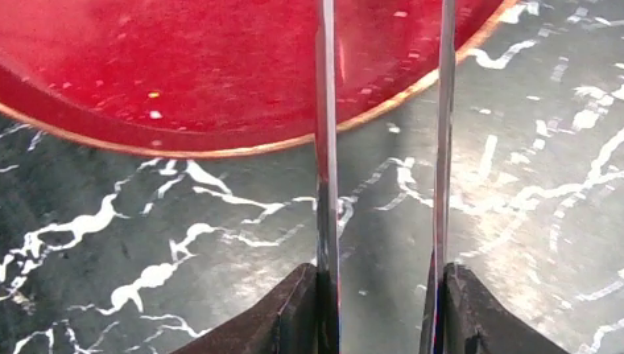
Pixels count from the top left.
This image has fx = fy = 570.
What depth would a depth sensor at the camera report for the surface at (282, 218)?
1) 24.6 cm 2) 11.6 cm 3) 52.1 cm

1)

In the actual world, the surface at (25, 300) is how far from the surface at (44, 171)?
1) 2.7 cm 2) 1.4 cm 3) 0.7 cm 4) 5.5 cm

4)

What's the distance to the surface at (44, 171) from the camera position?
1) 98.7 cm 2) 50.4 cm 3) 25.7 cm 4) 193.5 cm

3)

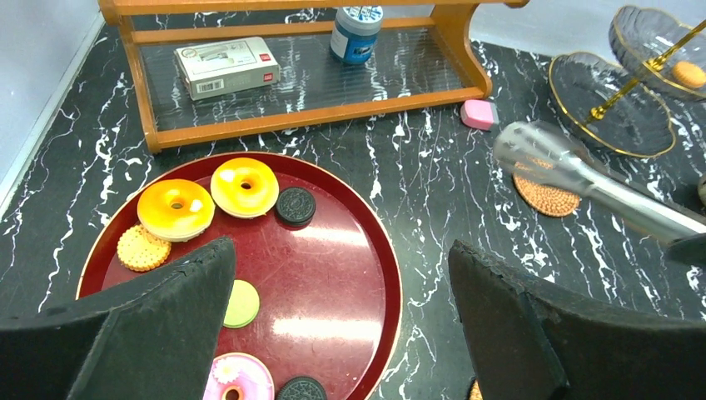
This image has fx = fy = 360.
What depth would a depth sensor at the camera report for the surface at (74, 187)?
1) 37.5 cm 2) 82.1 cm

1)

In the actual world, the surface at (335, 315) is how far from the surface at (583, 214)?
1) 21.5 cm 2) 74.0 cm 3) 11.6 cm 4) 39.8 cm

4)

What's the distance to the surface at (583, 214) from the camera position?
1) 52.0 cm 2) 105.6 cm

1)

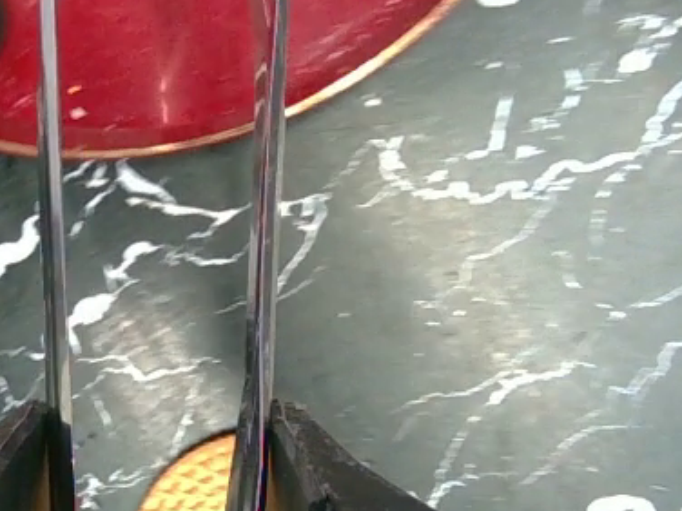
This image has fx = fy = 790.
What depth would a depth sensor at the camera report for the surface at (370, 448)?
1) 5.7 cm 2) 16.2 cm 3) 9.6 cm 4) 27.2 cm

4)

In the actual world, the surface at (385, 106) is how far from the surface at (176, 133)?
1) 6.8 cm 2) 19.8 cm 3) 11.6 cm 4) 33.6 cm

1)

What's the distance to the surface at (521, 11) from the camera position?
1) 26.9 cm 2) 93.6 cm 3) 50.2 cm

1)

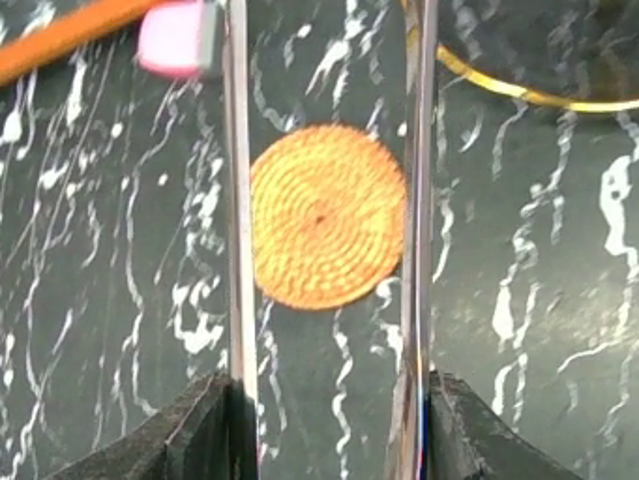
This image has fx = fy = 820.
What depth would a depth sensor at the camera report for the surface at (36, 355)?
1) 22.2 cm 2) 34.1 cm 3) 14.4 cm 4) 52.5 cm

4)

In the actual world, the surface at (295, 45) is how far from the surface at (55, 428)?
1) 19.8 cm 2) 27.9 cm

2)

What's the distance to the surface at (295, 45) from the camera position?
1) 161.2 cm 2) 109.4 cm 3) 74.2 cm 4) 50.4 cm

4)

